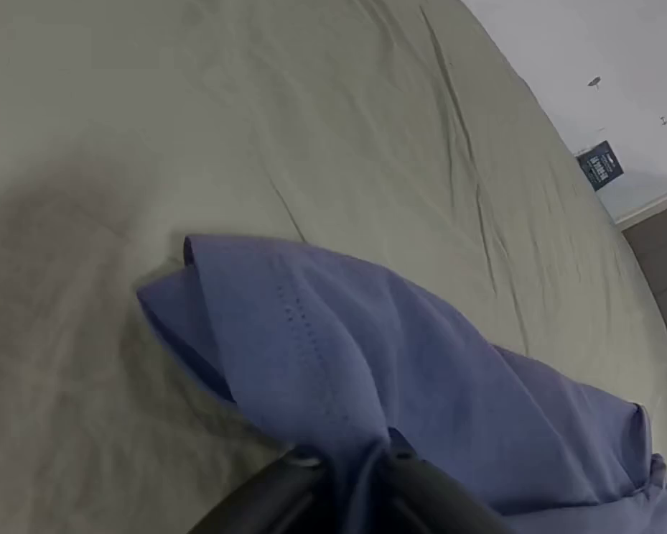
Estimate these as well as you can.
Query: Pixel [351, 14] — depth?
a: 0.278 m
b: 0.491 m
c: 0.157 m
d: 0.089 m
Result: a: 0.278 m
Query: Pixel [107, 159] — depth?
a: 0.112 m
b: 0.073 m
Result: a: 0.112 m
Query: Pixel [248, 530] — depth?
a: 0.063 m
b: 0.044 m
Result: a: 0.063 m
Query: Pixel [553, 143] — depth?
a: 1.557 m
b: 0.752 m
c: 3.223 m
Result: b: 0.752 m
Query: Pixel [581, 317] — depth?
a: 0.222 m
b: 0.121 m
c: 0.748 m
d: 0.408 m
Result: d: 0.408 m
